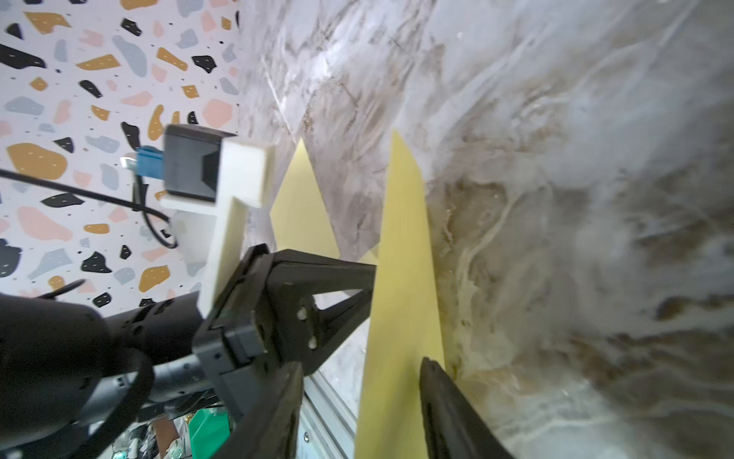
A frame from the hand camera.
**Question:** Sideways, where's the yellow paper at (396, 370) compared to the fingertips? Use cm. A rough figure will do.
**Answer:** Right 1 cm

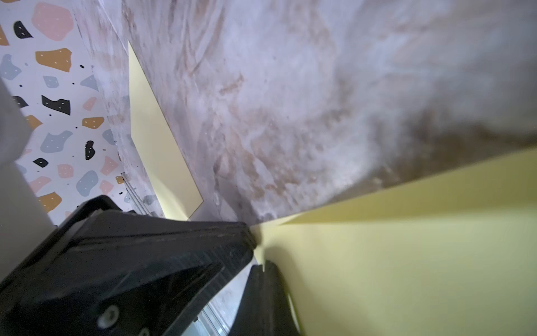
**Question:** Sideways, where's the yellow sheet at (168, 173) compared to the fingertips?
[a] left 9 cm [b] right 9 cm
**Answer:** a

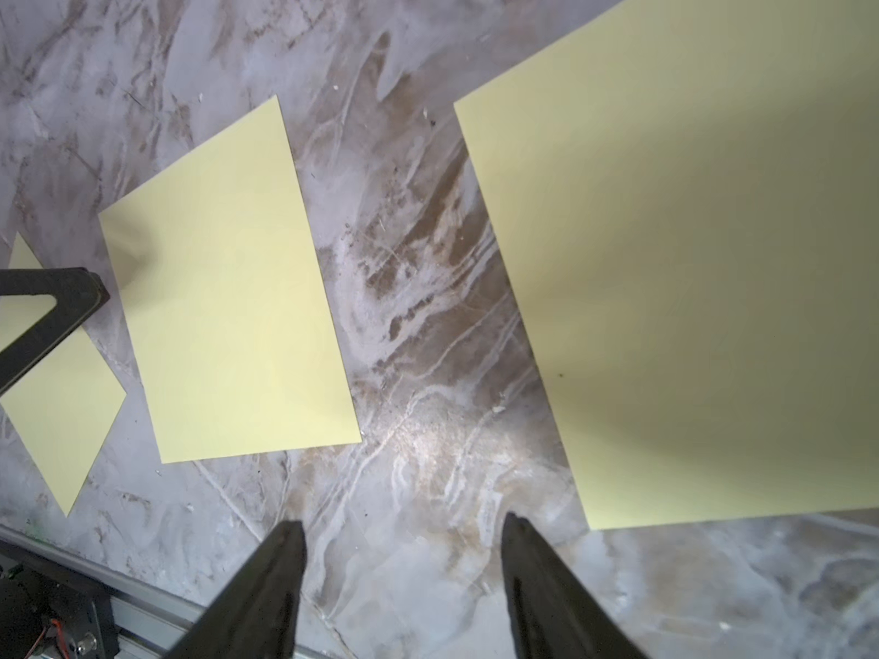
**Question:** Sideways, where's the yellow sheet at (706, 152) compared to the fingertips?
[a] left 8 cm [b] right 8 cm
**Answer:** b

